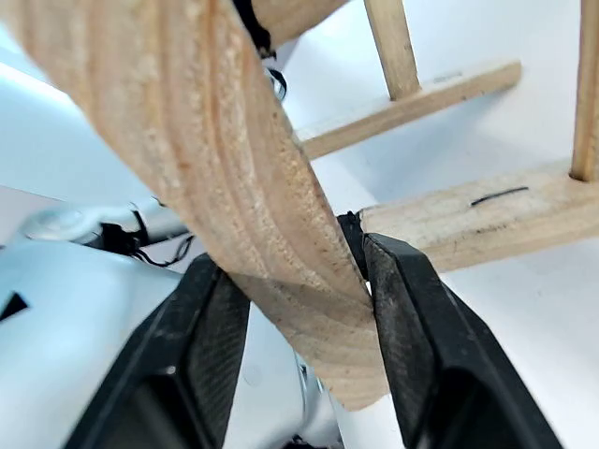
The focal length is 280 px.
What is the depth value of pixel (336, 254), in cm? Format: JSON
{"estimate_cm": 7.3}

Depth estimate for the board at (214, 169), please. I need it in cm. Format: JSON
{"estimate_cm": 6.0}

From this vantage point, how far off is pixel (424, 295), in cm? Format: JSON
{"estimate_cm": 6.1}

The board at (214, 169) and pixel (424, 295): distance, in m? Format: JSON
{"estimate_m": 0.052}

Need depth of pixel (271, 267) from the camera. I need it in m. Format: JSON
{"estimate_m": 0.071}

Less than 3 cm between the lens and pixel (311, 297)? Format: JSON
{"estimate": false}

